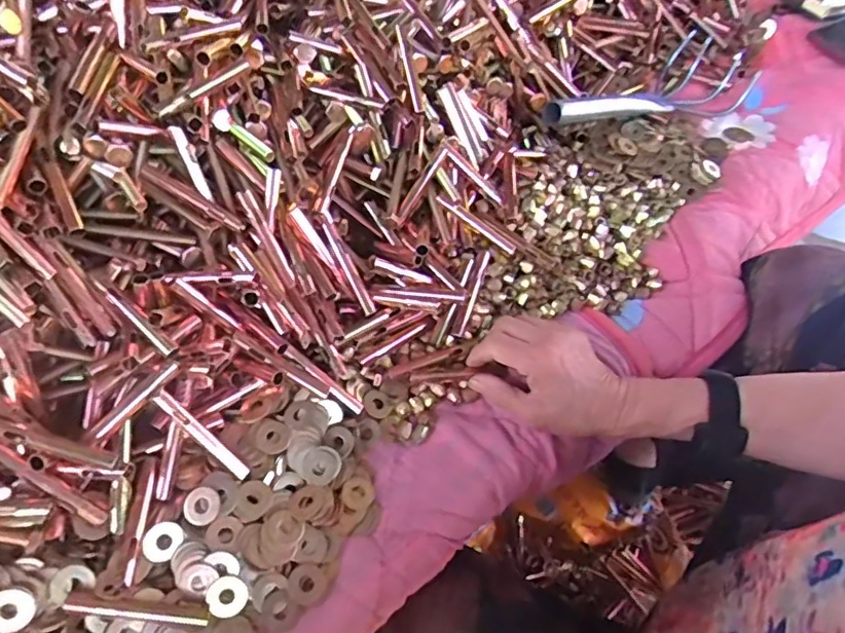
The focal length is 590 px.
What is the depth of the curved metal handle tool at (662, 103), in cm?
67.5
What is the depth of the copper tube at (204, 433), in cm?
40.5
